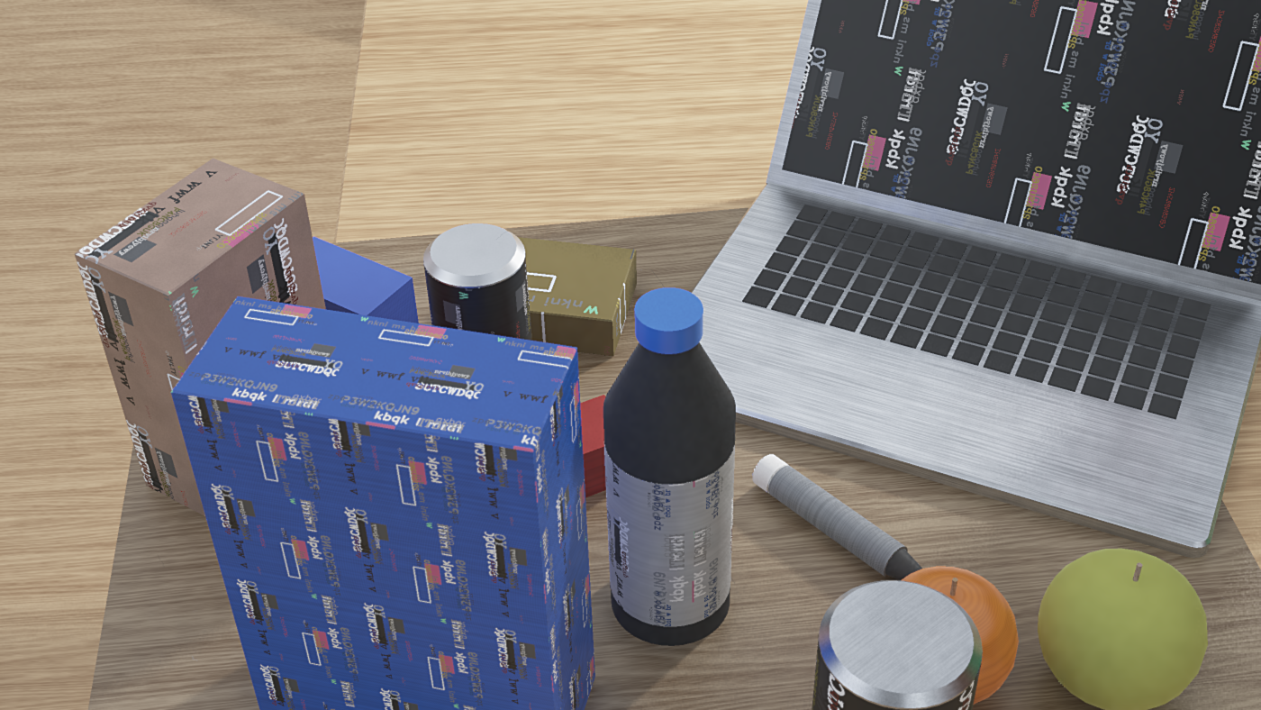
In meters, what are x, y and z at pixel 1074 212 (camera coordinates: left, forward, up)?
(-0.281, 1.013, 0.090)

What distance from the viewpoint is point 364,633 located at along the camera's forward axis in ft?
2.309

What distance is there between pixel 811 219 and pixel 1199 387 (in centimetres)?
26.8

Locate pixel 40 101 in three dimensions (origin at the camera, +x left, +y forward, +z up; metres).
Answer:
(0.881, 2.389, 0.379)

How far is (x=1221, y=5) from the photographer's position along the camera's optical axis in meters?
0.969

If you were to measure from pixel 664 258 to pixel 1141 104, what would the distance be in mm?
313

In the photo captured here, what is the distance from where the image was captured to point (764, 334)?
0.963 meters

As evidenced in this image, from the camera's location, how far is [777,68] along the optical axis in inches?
48.03

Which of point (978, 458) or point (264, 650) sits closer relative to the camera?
point (264, 650)

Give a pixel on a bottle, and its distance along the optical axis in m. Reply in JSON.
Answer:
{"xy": [669, 477], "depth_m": 0.723}

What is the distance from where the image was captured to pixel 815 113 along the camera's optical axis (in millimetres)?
1068

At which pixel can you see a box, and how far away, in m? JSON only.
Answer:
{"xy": [579, 293], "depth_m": 0.970}

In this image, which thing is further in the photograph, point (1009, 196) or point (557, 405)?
point (1009, 196)

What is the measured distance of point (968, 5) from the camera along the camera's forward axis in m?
1.024

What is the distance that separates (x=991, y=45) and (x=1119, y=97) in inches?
3.41

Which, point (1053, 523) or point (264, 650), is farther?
point (1053, 523)

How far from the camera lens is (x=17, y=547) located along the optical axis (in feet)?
5.598

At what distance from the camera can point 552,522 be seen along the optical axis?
649 millimetres

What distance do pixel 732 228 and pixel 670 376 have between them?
0.378m
